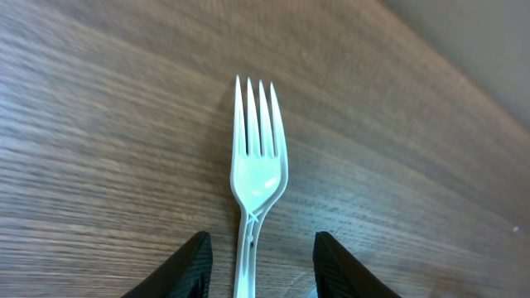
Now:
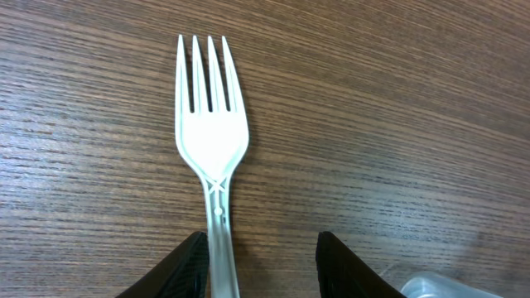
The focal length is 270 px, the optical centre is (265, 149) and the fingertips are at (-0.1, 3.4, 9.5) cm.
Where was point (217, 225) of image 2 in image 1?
[247, 249]
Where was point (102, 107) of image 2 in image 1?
[163, 134]
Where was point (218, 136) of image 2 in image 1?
[262, 176]
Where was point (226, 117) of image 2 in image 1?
[273, 162]
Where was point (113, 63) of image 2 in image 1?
[177, 94]
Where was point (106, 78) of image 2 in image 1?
[170, 106]
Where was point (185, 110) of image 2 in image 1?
[242, 151]
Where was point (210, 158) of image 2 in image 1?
[253, 193]
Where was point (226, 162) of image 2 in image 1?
[265, 198]
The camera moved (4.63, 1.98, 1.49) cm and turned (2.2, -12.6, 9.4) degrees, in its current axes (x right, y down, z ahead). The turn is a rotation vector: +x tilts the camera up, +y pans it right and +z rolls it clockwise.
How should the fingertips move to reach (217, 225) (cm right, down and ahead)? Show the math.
Same point in image 1: (247, 249)
Lens distortion: small
With the camera's turn undone = (247, 249) rotated by (-2.2, 12.6, -9.4) degrees = (325, 259)
Parallax in x = 325 - 217 = 108 px
Pixels from centre = 325 - 265 = 60 px
Depth = (focal length · move right - pixels from centre · move ahead) / parallax = (270 · 4.63 - 60 · 1.49) / 108 = (1250.1 - 89.4) / 108 = 1160.7 / 108 = 10.7 cm
Right of the camera = (x - centre x) · depth / focal length = (217 - 265) · 10.7 / 270 = -1.9 cm
Down from the camera = (y - centre y) · depth / focal length = (225 - 149) · 10.7 / 270 = 3.0 cm
Offset = (right, down, depth) - fingertips = (-1.9, 3.0, 10.7) - (-0.1, 3.4, 9.5) = (-1.8, -0.4, 1.2) cm
Would closing now pinch that exact spot? maybe
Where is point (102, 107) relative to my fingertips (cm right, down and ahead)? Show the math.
Same point in image 1: (163, 134)
Lens distortion: small
With the camera's turn undone = (163, 134) rotated by (-2.2, 12.6, -9.4) degrees = (226, 156)
Parallax in x = 226 - 102 = 124 px
Pixels from centre = 226 - 265 = -39 px
Depth = (focal length · move right - pixels from centre · move ahead) / parallax = (270 · 4.63 - (-39) · 1.49) / 124 = (1250.1 - (-58.11)) / 124 = 1308.21 / 124 = 10.6 cm
Right of the camera = (x - centre x) · depth / focal length = (102 - 265) · 10.6 / 270 = -6.4 cm
Down from the camera = (y - centre y) · depth / focal length = (107 - 149) · 10.6 / 270 = -1.6 cm
Offset = (right, down, depth) - fingertips = (-6.4, -1.6, 10.6) - (-0.1, 3.4, 9.5) = (-6.3, -5.0, 1.1) cm
Would closing now pinch that exact spot? no
